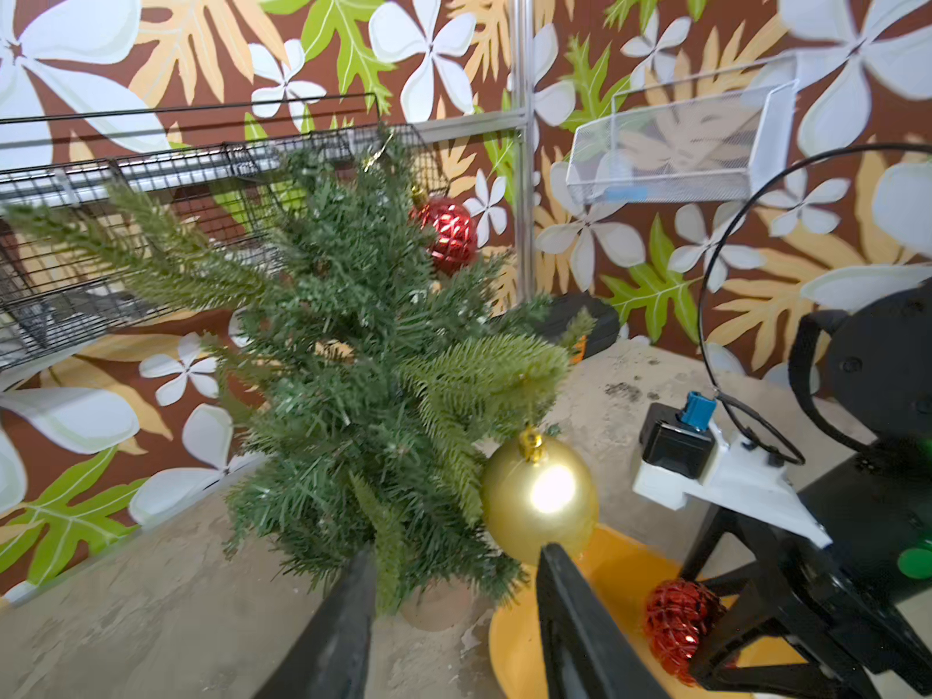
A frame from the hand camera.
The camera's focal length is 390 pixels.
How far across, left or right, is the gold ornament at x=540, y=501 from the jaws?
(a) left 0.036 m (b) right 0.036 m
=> (b)
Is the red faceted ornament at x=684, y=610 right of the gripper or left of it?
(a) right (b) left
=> (a)
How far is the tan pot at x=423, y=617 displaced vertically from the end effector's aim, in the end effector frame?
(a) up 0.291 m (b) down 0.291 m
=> (b)
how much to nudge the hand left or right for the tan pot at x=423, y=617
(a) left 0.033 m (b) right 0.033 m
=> (a)
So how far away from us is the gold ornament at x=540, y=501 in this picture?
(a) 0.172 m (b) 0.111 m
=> (a)
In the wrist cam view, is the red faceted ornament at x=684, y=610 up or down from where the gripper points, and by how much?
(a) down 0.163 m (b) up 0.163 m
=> (a)
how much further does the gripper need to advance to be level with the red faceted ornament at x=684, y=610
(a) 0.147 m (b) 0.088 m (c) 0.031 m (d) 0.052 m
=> (b)
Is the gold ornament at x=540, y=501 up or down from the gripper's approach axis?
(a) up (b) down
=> (b)
